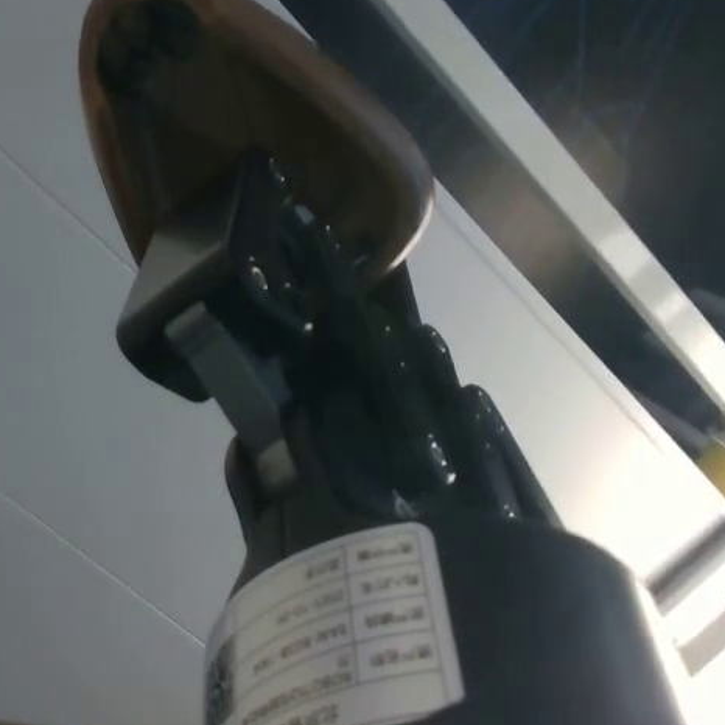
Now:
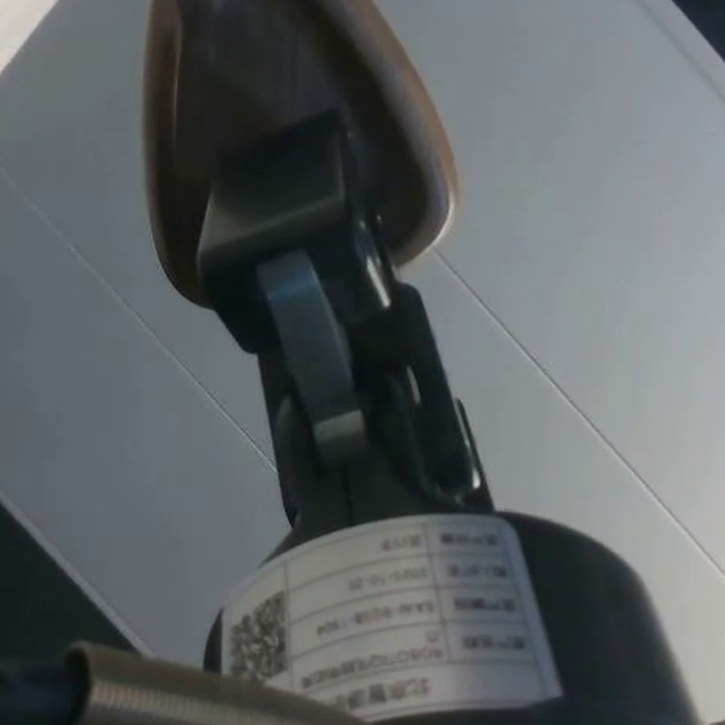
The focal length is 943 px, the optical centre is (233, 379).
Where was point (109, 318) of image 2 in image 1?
out of view
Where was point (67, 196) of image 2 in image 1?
out of view
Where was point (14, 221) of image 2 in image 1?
out of view
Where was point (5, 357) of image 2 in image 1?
out of view
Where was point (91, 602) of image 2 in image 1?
out of view
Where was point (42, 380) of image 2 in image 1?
out of view
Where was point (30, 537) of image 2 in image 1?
out of view
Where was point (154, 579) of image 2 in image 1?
out of view
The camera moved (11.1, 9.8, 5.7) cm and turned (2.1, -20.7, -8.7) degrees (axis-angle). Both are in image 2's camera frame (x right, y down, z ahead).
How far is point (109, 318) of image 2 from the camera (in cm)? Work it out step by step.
In image 1: out of view, so can't triangulate
Depth by eye ~ 152.8 cm
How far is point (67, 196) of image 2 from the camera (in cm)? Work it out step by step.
In image 1: out of view, so can't triangulate
Depth by eye ~ 147.2 cm
